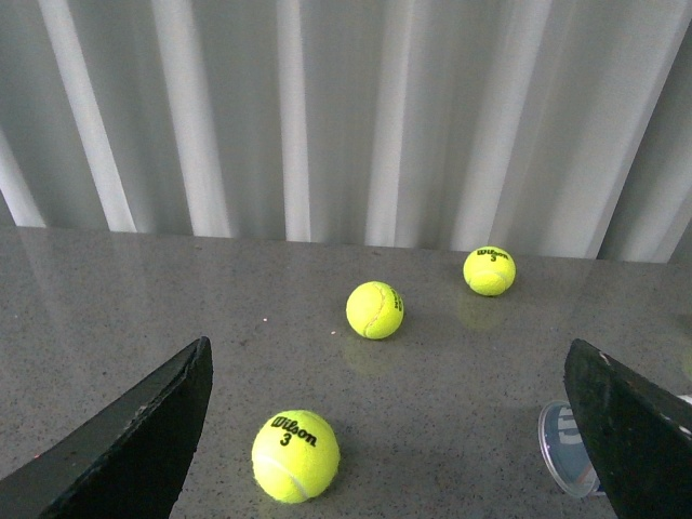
(1) how far is the tennis ball at (296, 456) off the gripper centerline, left or right?
Options: 2 inches to the right | 2 inches to the left
Solution: 2 inches to the left
(2) Still short of the tennis ball at (296, 456) after the jaws advance 2 inches straight ahead?
Options: No | Yes
Solution: Yes
